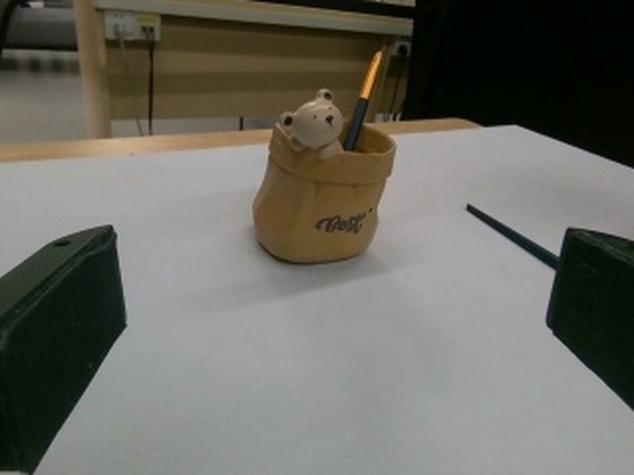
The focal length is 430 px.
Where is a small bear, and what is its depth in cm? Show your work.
Position in the image: (313, 124)
Opposite edges: (303, 103), (330, 156)
Size in the image = √((330 − 303)² + (156 − 103)²) = 59 px
Real size ≈ 3.2 cm
Distance = focal length × real size / size in the image = 430 × 3.2 / 59 = 23.3 cm
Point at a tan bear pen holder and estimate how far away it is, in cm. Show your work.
Position in the image: (315, 207)
Opposite edges: (266, 177), (375, 206)
Size in the image = √((375 − 266)² + (206 − 177)²) = 113 px
Real size ≈ 7.0 cm
Distance = focal length × real size / size in the image = 430 × 7.0 / 113 = 26.6 cm
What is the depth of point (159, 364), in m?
0.197
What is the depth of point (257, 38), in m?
1.600
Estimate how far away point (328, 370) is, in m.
0.207
